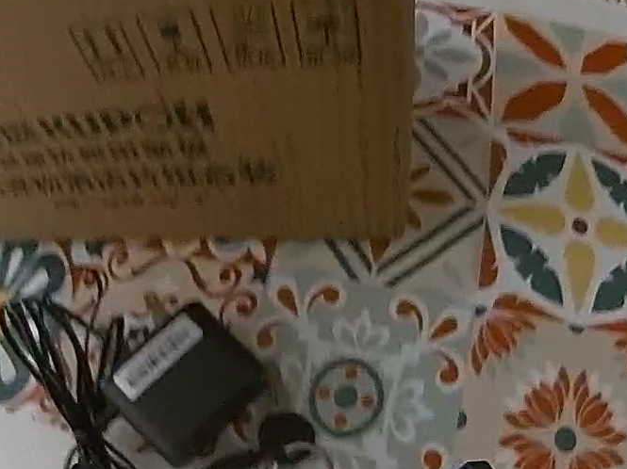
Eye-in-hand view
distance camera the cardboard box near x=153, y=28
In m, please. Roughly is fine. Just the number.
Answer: 0.15
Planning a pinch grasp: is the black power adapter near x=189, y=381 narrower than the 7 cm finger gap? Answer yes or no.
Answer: yes
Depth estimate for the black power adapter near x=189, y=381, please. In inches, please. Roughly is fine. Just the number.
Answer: 8
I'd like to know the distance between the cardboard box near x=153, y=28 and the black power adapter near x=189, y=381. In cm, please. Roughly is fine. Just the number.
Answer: 12
